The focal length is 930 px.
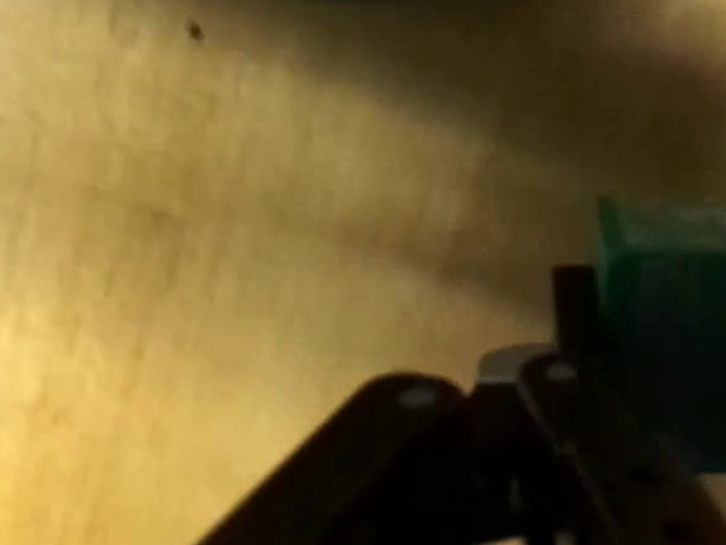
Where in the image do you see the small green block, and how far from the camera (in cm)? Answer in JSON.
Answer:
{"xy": [721, 358], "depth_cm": 13.6}

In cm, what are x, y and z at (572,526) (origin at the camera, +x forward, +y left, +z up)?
(9.7, -2.2, -2.7)

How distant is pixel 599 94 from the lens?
0.272m

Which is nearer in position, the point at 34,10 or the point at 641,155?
the point at 641,155

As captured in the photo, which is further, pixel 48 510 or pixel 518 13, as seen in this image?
pixel 48 510

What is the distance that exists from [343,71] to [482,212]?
2.34 inches

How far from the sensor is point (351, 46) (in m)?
0.287

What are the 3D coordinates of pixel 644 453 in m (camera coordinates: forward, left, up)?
(0.096, -0.030, -0.019)

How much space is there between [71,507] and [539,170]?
0.185 meters

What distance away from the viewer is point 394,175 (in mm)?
288

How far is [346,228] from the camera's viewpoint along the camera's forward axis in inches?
11.55

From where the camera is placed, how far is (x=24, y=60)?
0.310 meters

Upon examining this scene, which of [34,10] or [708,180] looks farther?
[34,10]

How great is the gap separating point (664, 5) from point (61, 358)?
0.713 ft

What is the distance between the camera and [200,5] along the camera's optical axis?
29.6cm

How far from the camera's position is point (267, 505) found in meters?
0.100

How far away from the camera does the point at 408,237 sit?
0.289 meters

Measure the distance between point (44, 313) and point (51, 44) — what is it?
0.083 metres
